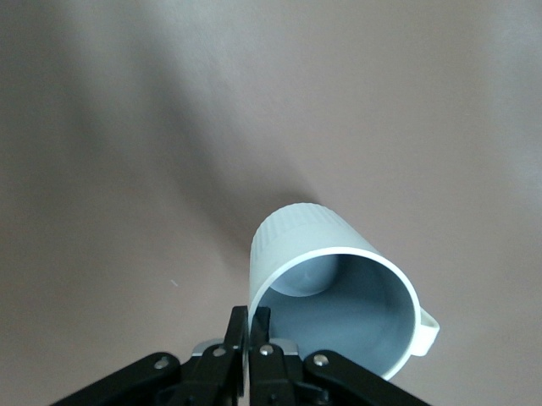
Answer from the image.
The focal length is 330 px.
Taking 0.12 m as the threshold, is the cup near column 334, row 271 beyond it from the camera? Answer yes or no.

yes

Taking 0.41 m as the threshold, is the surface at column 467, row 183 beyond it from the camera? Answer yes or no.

no

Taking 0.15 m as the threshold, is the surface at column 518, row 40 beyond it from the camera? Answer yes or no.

yes

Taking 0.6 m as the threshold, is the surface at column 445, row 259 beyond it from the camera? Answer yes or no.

no

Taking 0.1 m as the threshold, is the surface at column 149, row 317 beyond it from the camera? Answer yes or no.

yes

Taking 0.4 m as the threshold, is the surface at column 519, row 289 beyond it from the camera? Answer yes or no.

no

